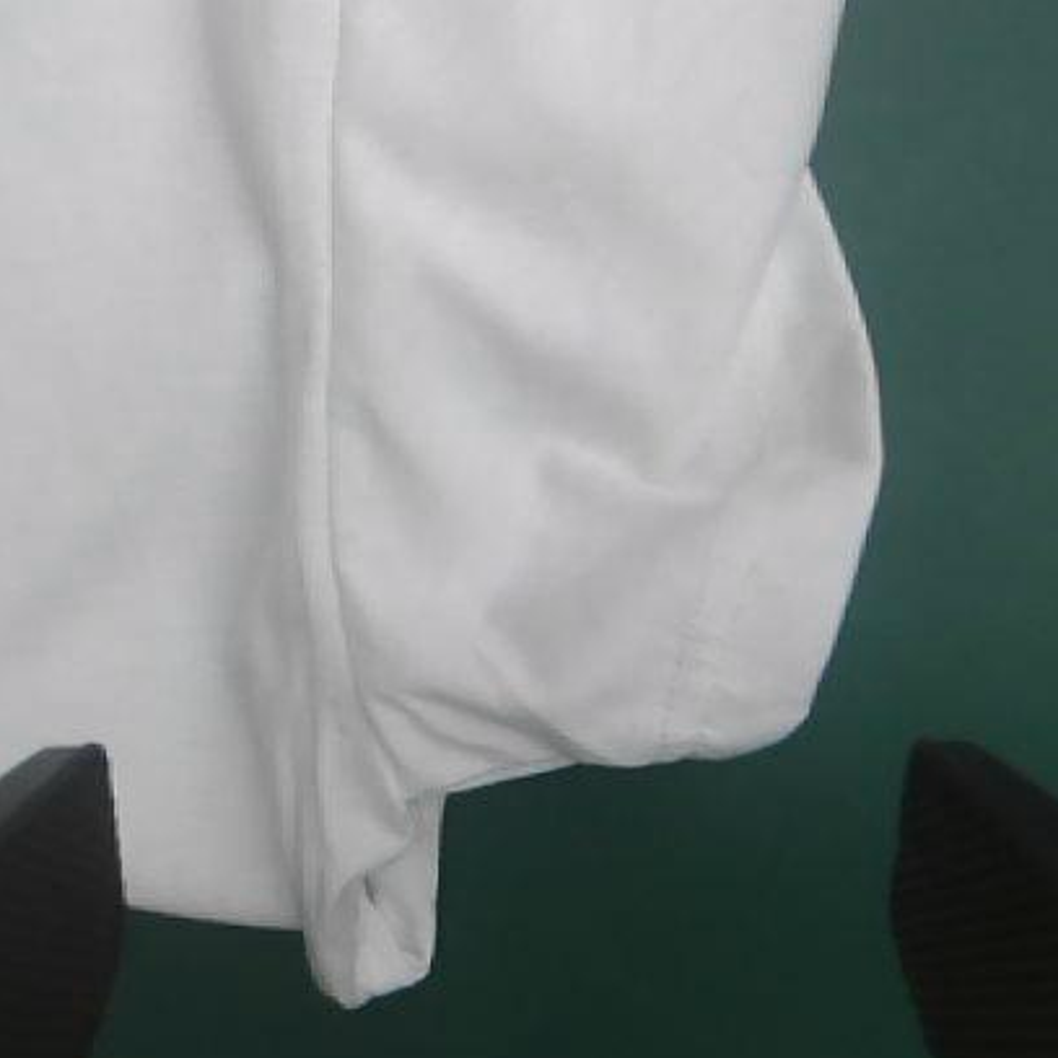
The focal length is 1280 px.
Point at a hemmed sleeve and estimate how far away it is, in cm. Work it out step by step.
Position in the image: (600, 413)
Edges: (323, 468), (878, 473)
Apparent span = √((878 - 323)² + (473 - 468)²) = 555 px
Actual span ≈ 9.8 cm
Depth = focal length × actual span / apparent span = 1280 × 9.8 / 555 = 22.6 cm
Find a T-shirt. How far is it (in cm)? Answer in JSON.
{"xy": [294, 369], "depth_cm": 22.3}
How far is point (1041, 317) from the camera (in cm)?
22.2
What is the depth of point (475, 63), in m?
0.214
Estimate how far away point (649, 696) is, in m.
0.226
